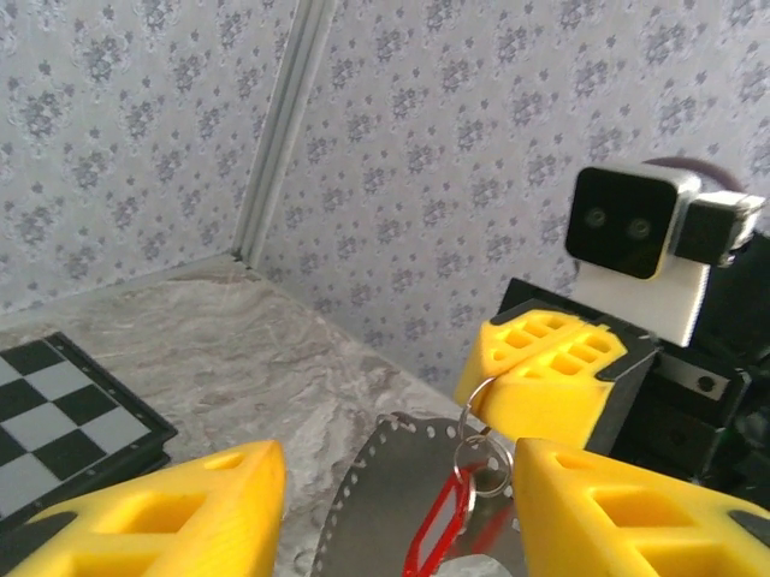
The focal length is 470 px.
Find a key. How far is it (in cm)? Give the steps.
Pixel: (448, 517)
Edges: (426, 517), (458, 535)
Apparent span = sqrt((458 - 426)**2 + (535 - 517)**2) = 37 px
Real span ~ 1.1 cm
Distance from the camera = focal length * real span / apparent span = 470 * 1.1 / 37 = 14.0 cm
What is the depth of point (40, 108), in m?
0.48
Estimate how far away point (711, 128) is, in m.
0.58
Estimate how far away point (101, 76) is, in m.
0.52
